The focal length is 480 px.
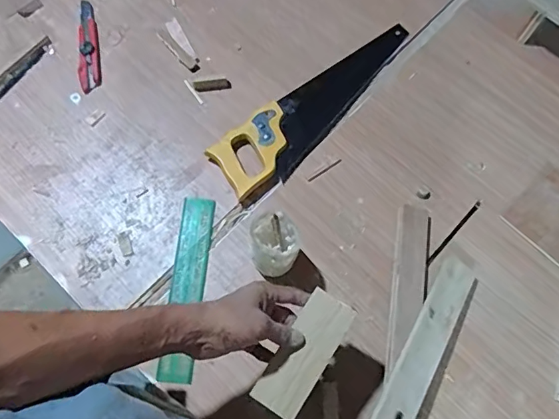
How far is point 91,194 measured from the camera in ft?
2.338

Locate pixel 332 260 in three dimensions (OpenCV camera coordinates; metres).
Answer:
(0.075, 0.072, 0.688)

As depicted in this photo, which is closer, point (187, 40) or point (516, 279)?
point (516, 279)

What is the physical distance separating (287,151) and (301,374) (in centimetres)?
34.1

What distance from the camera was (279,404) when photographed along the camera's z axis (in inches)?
20.23

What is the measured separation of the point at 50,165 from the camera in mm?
724

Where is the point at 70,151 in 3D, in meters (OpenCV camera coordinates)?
(-0.316, -0.088, 0.731)

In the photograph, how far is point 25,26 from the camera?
0.792 m

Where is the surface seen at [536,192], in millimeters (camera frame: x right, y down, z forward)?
(383, -25, 723)

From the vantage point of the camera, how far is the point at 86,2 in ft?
2.668

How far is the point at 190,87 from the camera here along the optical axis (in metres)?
0.774

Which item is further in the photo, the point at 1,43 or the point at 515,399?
the point at 1,43

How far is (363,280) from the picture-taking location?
677 mm

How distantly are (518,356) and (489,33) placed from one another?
0.531 metres

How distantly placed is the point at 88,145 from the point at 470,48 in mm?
643

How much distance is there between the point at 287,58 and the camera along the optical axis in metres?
0.789

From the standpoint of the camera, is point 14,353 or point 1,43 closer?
point 14,353

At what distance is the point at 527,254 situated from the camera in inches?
27.82

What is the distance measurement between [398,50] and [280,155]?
0.286 meters

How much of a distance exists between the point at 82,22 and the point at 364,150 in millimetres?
509

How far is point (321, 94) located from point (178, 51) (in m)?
0.246

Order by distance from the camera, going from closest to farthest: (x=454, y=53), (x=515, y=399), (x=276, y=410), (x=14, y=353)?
(x=14, y=353) < (x=276, y=410) < (x=515, y=399) < (x=454, y=53)

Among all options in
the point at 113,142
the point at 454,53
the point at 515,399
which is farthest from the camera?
the point at 454,53
